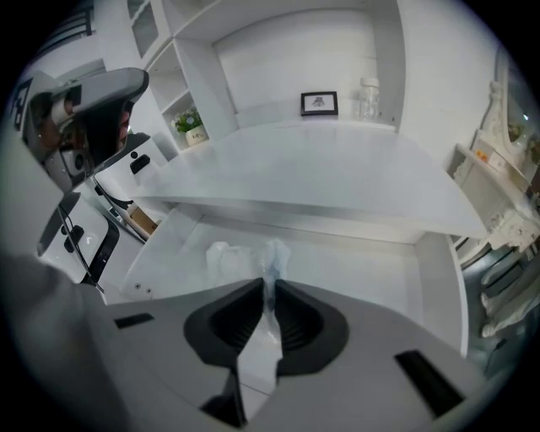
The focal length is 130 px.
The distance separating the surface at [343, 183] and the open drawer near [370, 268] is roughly 158 millimeters.
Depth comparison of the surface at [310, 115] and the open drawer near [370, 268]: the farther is the surface at [310, 115].
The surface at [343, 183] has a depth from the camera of 138 millimeters.
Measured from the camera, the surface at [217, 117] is 459 millimeters away.
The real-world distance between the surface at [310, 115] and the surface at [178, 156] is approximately 669 millimeters.
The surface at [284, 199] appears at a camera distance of 137 millimeters.
